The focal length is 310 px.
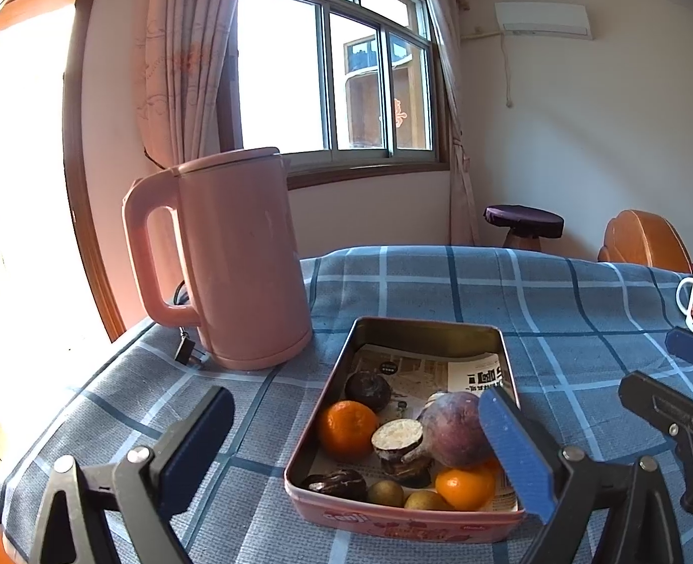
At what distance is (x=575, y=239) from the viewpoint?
2.016 m

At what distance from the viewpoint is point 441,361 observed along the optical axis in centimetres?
30.9

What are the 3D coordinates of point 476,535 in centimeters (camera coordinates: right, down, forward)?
(7.8, 15.1, 12.5)

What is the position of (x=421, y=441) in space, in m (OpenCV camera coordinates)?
(0.048, 0.103, 0.176)

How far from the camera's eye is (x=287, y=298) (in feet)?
1.101

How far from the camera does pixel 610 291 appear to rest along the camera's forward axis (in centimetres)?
36.5

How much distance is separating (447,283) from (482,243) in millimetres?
2338

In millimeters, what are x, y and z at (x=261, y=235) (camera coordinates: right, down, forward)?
(-86, -48, 299)

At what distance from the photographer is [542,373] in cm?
27.1

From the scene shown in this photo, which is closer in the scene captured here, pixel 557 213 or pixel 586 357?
pixel 586 357

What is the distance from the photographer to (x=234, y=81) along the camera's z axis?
0.917 m

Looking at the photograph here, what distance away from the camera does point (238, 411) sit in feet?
0.856

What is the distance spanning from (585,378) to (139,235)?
489 mm

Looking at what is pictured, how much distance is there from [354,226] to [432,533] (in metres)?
1.505

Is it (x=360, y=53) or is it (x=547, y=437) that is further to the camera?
(x=360, y=53)

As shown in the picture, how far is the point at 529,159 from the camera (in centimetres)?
205.7

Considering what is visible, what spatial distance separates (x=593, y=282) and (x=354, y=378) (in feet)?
1.387

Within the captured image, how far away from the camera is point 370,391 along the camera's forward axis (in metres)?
0.248

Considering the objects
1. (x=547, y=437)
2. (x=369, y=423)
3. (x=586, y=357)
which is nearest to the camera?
(x=547, y=437)

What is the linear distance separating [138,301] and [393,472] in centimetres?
100.5

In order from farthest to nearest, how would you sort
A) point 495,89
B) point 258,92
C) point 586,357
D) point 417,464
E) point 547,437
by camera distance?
1. point 495,89
2. point 258,92
3. point 586,357
4. point 417,464
5. point 547,437

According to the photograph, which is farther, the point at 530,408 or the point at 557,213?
the point at 557,213

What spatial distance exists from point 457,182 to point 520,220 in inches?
26.51
